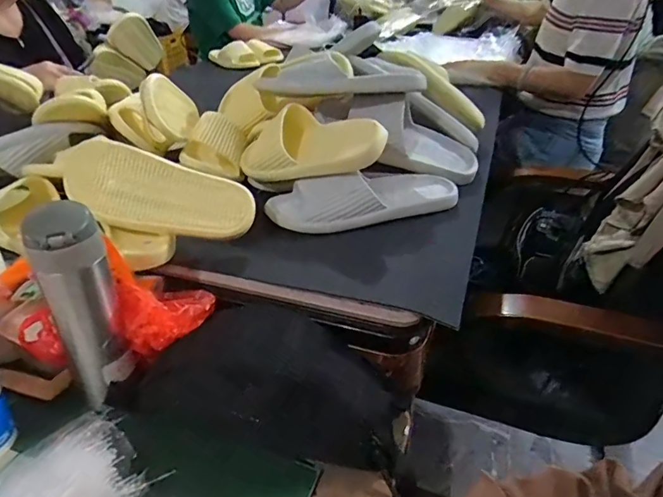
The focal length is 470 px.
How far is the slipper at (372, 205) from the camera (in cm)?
67.6
